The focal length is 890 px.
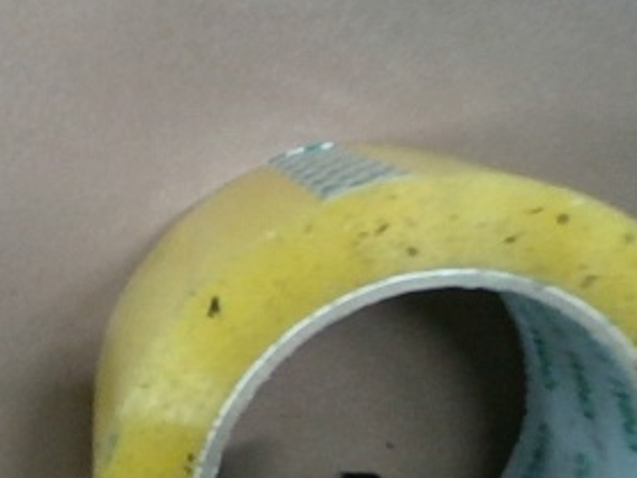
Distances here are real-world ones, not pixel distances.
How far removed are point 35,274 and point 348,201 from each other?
7.0cm

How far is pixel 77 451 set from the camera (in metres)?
0.18

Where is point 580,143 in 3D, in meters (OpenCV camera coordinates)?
(0.053, -0.020, 0.190)

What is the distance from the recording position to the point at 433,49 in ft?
0.59

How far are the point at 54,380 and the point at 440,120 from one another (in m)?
0.09

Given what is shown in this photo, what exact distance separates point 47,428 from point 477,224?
9.5cm

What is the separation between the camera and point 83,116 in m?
0.17

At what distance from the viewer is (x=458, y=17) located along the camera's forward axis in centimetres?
17.9

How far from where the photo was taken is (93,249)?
0.17 meters

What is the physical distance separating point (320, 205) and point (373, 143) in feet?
0.17

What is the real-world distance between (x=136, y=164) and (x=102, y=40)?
0.02 metres

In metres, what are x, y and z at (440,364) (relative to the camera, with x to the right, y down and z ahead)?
(0.025, 0.026, 0.192)

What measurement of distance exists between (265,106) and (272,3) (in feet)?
0.07

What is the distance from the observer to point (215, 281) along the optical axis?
128 millimetres

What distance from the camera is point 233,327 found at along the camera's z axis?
0.425 feet

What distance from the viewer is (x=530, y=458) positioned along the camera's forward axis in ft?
0.63

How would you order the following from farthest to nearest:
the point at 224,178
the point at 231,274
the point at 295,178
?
the point at 224,178
the point at 295,178
the point at 231,274

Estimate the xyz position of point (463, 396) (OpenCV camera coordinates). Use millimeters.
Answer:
(30, 33, 194)

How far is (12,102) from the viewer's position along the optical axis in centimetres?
16.1

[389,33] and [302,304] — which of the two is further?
[389,33]

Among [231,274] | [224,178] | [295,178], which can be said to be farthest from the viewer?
[224,178]

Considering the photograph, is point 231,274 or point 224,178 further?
point 224,178

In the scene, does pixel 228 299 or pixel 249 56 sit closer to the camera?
pixel 228 299
